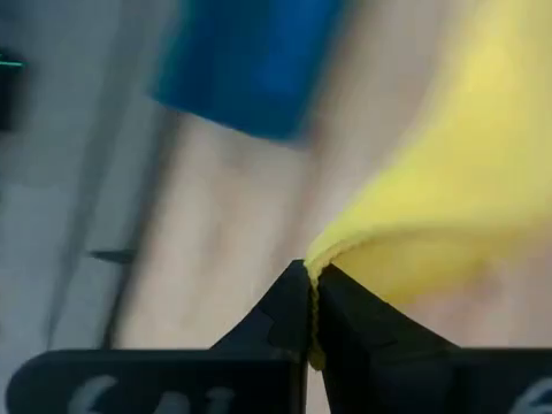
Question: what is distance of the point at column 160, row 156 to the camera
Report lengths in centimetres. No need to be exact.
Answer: 50 cm.

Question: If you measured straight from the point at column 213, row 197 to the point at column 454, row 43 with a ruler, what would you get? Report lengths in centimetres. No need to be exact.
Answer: 30 cm.

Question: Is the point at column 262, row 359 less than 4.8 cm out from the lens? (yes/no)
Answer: Yes.

